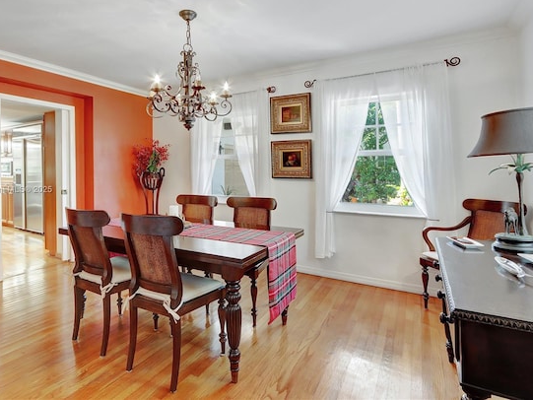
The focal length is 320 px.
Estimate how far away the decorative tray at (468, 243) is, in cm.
171.5
